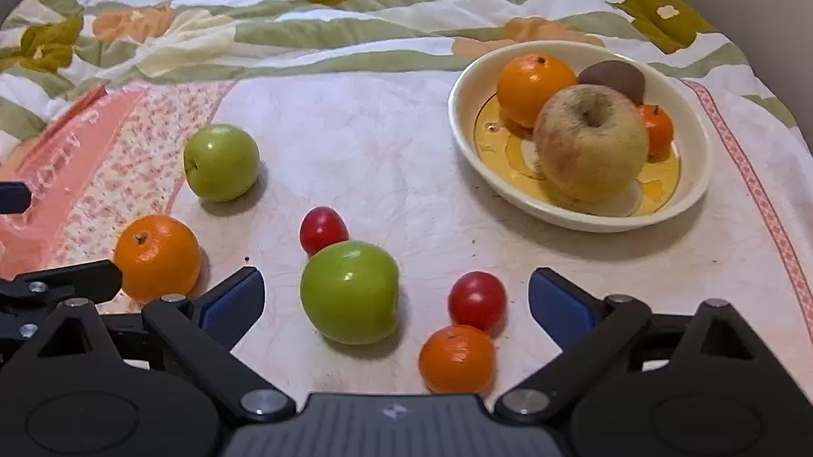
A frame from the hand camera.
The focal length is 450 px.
Side to side, the width of the green apple at (349, 293) is about 1.9 inches.
The cream bowl at (566, 218) sits 9.1 inches from the camera.
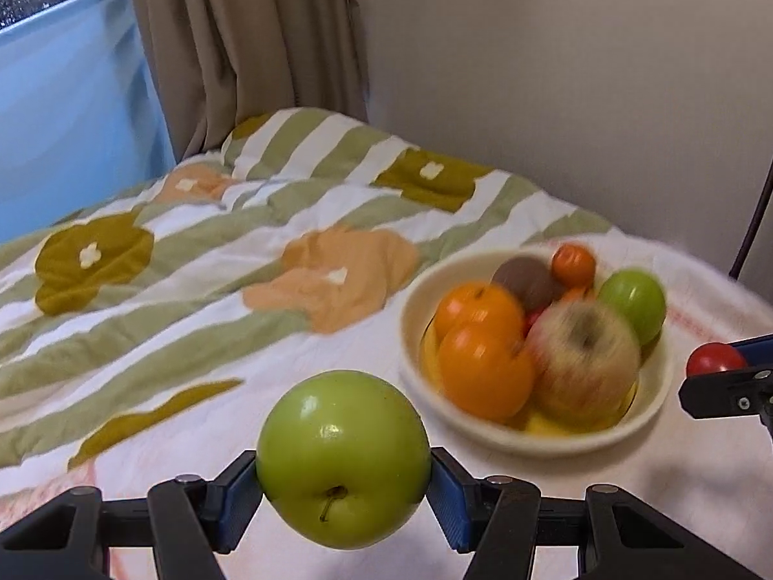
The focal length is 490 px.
The striped floral quilt at (128, 304) sits 28.4 inches from the camera.
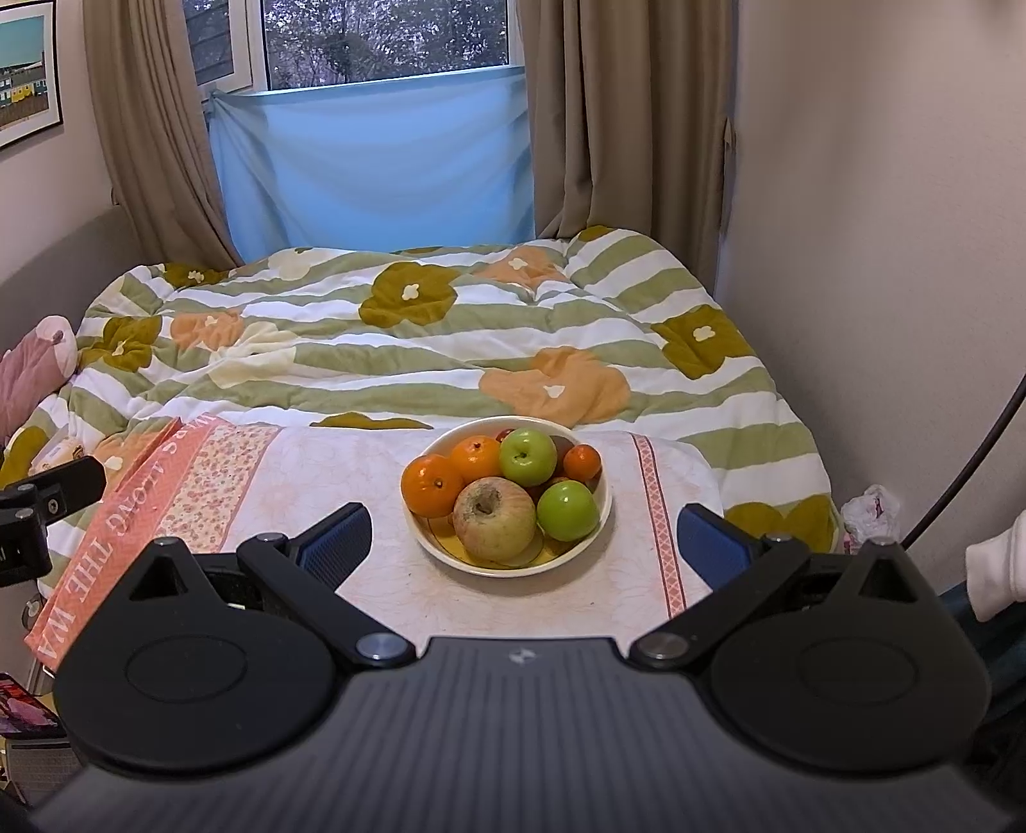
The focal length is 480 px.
The pale cloth-covered table at (398, 584) sits 15.8 inches from the camera.
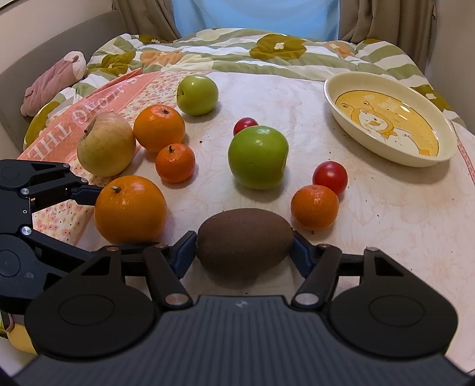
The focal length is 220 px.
The brown kiwi at (245, 237) sits 4.6 inches from the camera.
